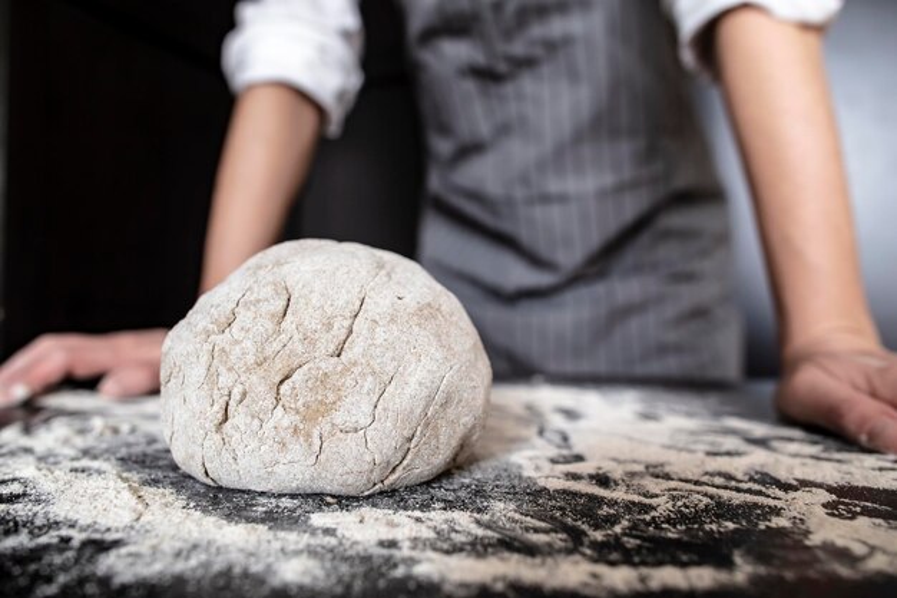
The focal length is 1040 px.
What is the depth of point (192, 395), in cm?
56.4
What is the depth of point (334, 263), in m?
0.58
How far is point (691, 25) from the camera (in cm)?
82.2
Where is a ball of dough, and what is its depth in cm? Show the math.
Position in the image: (323, 375)
Edge pixels: (162, 386), (486, 360)
Apparent span = √((486 - 162)² + (386 - 360)²) = 325 px
Physical span ≈ 17.5 cm
Depth = focal length · physical span / apparent span = 1040 · 17.5 / 325 = 56.0 cm
